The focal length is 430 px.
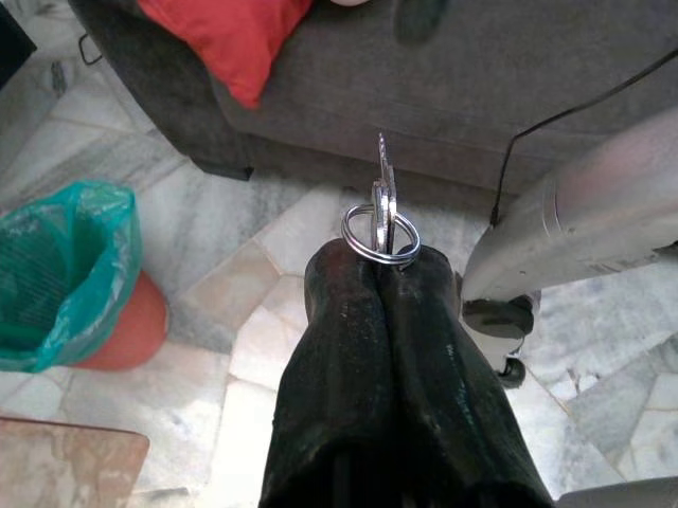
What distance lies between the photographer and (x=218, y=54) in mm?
569

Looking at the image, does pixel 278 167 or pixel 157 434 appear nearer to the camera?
pixel 157 434

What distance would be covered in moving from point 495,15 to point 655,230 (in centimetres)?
44.1

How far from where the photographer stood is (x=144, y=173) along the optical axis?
3.485 feet

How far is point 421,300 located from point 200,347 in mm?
877

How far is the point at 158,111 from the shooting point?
844 mm

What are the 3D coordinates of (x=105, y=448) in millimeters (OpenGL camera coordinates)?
(-274, -222, -497)

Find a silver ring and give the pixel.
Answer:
[379,227]

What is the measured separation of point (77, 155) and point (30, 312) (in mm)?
519

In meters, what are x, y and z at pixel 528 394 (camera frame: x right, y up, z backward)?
(0.351, -0.258, -0.804)

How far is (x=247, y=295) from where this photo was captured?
91.9 centimetres

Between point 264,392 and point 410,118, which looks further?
point 264,392

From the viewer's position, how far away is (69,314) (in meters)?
0.619

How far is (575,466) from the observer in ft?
2.468

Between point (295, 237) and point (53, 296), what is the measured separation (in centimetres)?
47.7

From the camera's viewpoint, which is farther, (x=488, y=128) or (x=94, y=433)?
(x=488, y=128)

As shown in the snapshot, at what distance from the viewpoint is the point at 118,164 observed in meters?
1.076

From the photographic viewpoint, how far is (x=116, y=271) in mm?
650
